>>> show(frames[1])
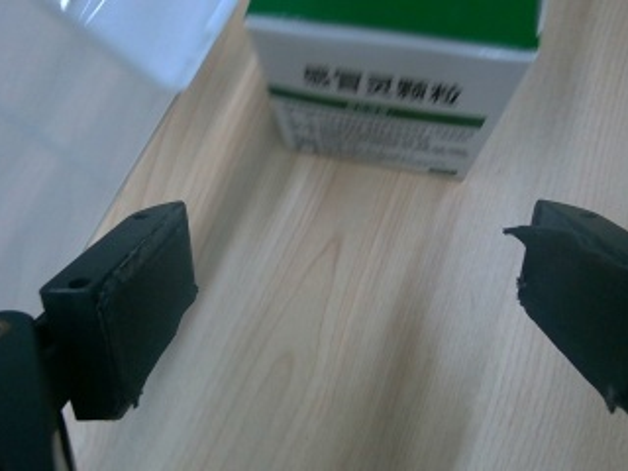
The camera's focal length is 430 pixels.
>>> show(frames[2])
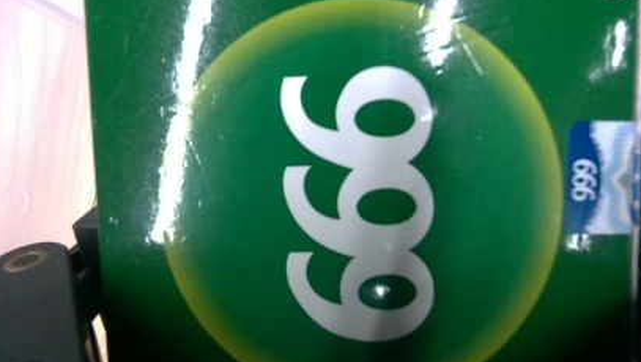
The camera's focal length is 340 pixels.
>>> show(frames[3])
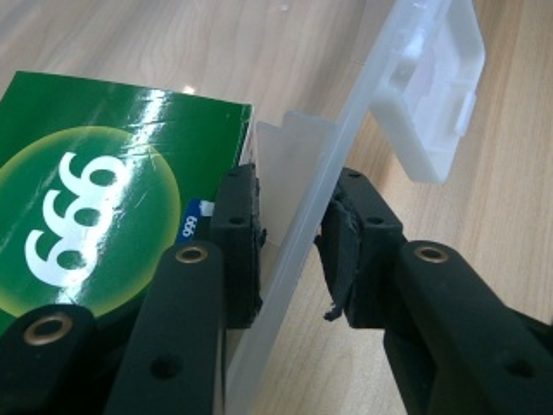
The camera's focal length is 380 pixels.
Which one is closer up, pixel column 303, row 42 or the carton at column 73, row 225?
carton at column 73, row 225
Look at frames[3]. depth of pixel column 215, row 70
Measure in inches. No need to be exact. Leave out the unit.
9
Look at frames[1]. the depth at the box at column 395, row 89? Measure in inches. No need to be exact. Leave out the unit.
5
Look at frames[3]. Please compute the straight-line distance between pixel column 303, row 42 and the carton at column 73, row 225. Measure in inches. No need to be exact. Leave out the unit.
7
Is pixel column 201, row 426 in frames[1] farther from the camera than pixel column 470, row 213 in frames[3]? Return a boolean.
false
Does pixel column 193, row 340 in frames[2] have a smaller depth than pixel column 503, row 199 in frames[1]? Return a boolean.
true
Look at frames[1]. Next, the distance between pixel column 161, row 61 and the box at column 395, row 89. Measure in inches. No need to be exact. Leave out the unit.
5
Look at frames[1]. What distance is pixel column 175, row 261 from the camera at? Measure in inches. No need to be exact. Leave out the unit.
4
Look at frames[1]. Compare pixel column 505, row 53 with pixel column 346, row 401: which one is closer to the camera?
pixel column 505, row 53
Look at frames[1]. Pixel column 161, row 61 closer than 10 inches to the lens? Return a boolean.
true
